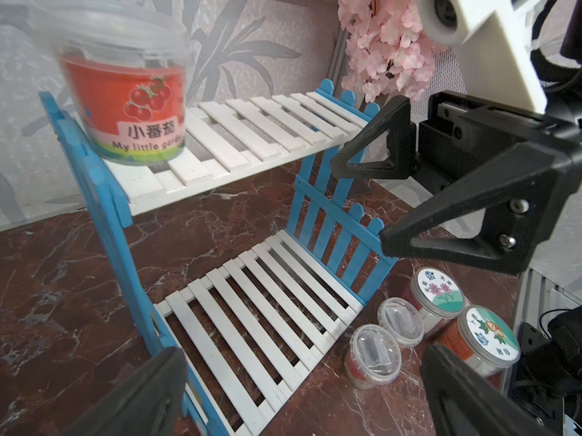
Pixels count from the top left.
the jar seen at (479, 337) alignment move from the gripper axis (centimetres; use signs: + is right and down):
25.5, 21.8
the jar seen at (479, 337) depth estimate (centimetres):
35.7
